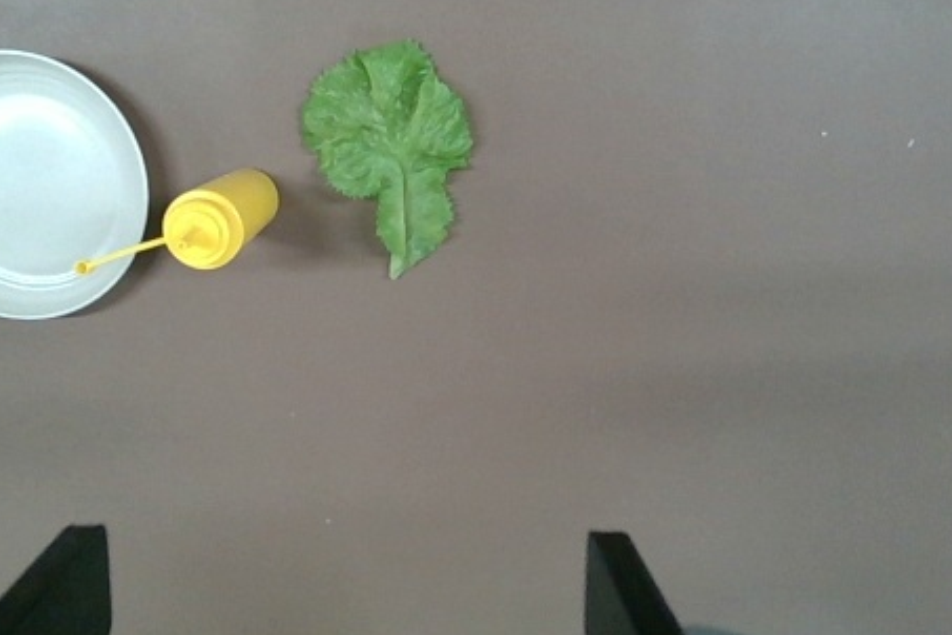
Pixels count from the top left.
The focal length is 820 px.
- Can you tell me the distance from the gripper's fingers to the green lettuce leaf in mm? Format: JSON
- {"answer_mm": 450}
